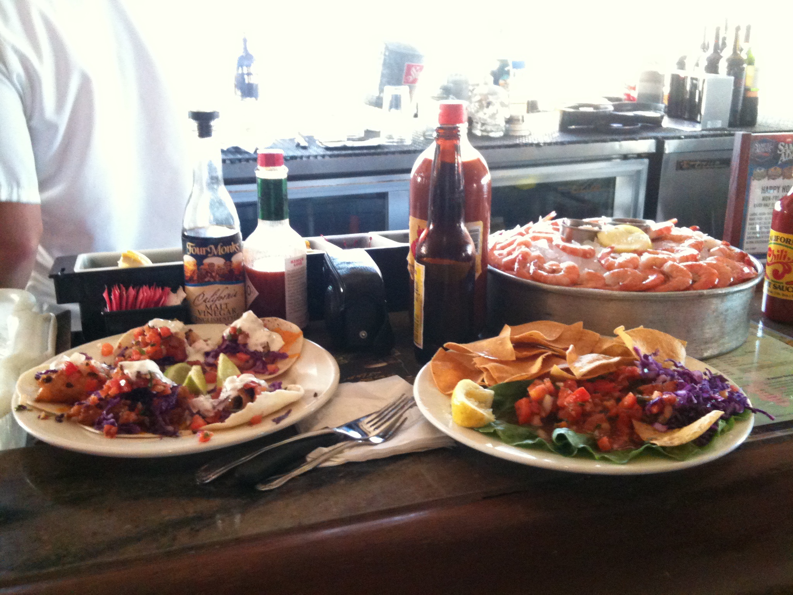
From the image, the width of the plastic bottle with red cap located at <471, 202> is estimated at 0.08 m.
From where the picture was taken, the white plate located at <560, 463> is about 0.92 m away.
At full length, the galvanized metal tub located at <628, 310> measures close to 0.28 m.
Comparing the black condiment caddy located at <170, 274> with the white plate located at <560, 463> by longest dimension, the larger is the black condiment caddy.
